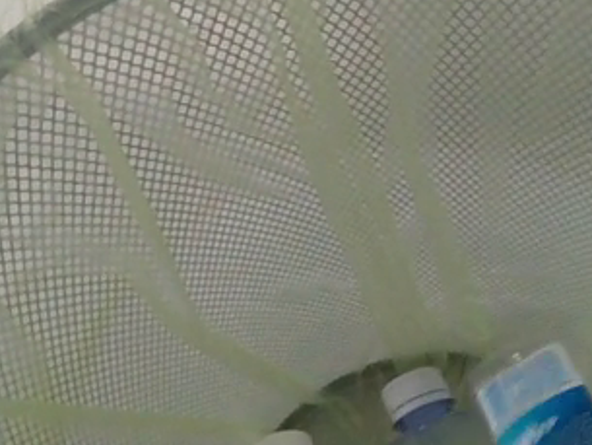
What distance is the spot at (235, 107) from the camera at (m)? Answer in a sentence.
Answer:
The estimated depth of the spot at (235, 107) from the camera is 0.228 meters.
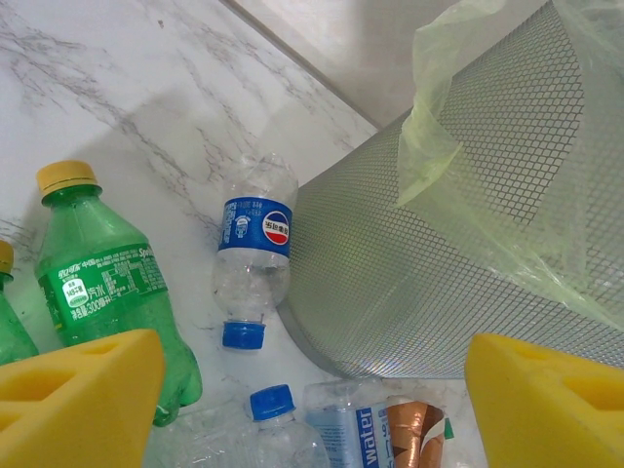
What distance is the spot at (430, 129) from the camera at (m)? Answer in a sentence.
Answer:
The estimated depth of the spot at (430, 129) from the camera is 0.218 meters.
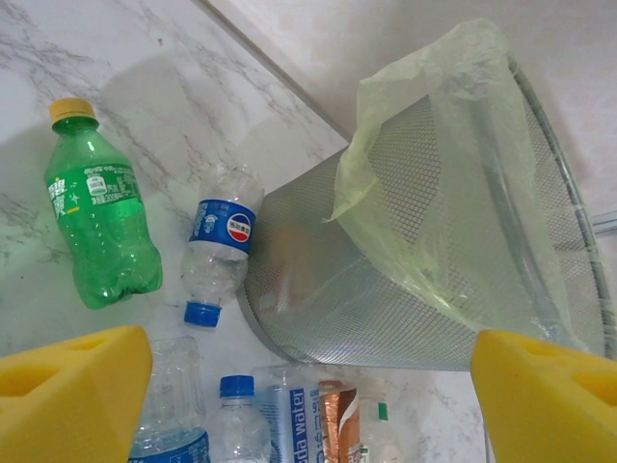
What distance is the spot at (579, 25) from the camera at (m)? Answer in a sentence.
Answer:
The estimated depth of the spot at (579, 25) from the camera is 0.452 meters.
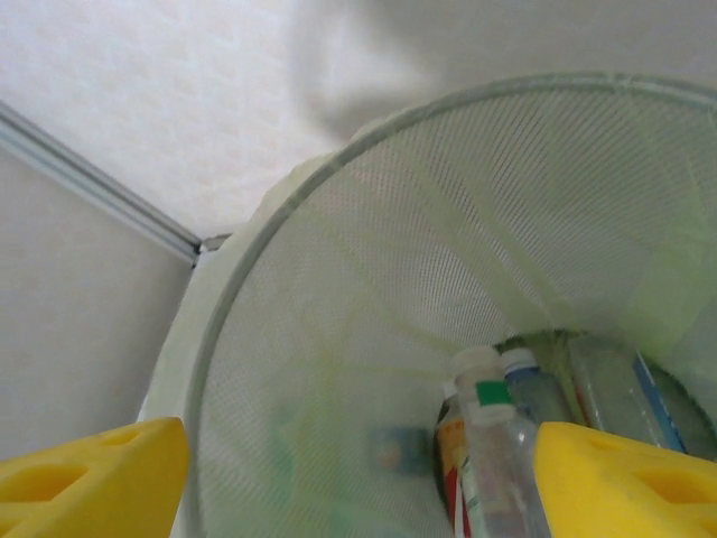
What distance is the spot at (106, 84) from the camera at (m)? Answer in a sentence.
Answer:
The estimated depth of the spot at (106, 84) from the camera is 0.505 meters.
